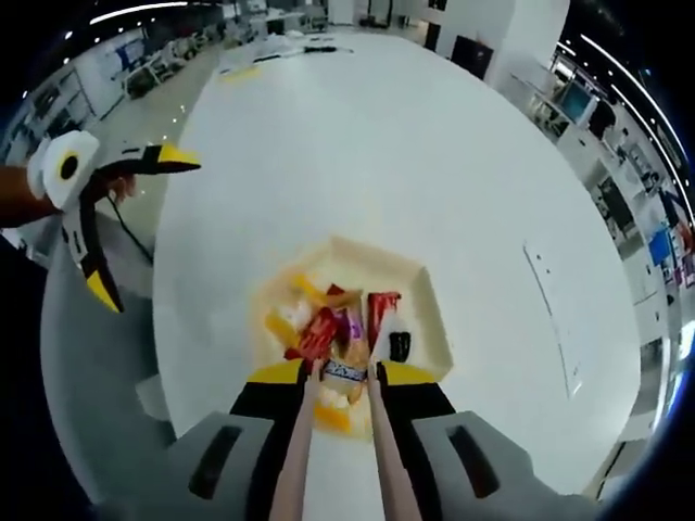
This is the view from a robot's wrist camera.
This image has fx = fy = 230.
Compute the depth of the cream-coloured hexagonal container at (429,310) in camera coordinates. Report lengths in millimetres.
234
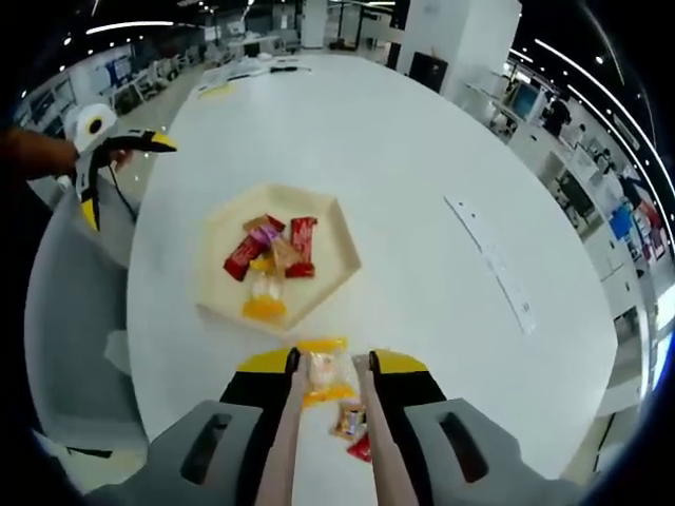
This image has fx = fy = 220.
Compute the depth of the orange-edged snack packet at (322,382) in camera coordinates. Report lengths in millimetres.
198
